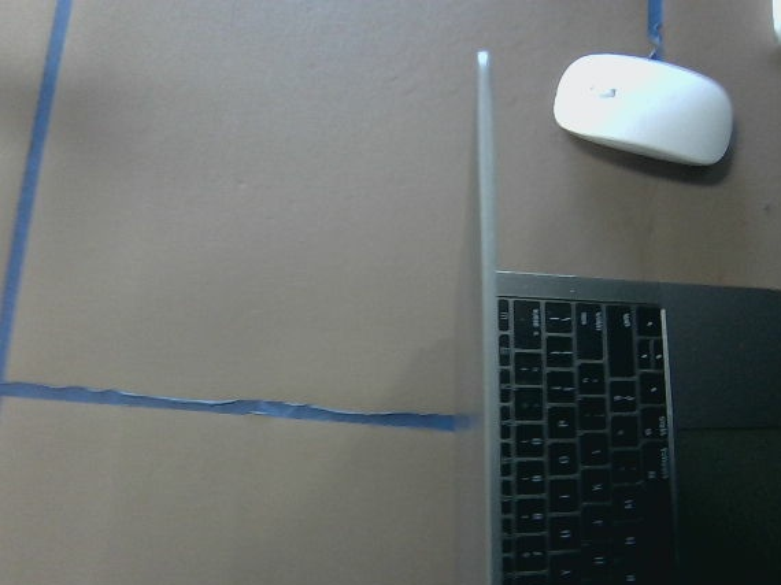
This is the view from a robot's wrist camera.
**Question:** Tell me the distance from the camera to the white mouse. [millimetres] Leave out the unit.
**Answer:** 387

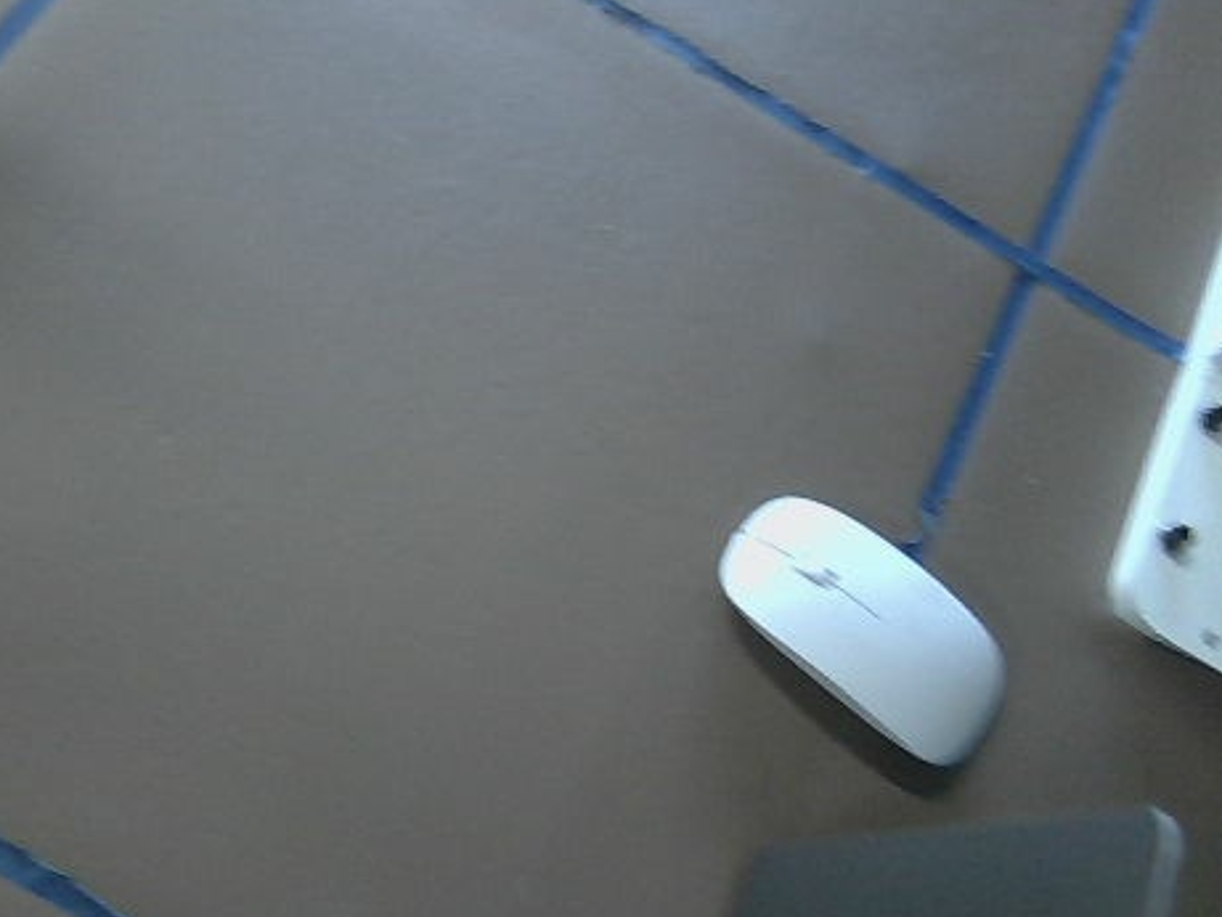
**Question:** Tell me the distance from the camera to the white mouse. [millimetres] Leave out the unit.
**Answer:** 432

